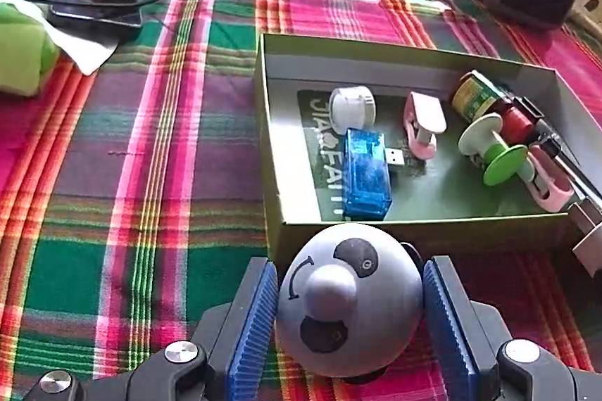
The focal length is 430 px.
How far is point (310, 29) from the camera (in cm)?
34.0
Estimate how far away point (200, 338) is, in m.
0.082
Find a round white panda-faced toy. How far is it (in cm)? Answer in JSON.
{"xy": [349, 295], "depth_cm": 10.5}
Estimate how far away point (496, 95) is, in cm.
27.5
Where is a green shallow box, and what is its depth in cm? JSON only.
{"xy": [303, 80], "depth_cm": 28.6}
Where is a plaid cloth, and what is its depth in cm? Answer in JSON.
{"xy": [72, 226], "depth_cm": 17.3}
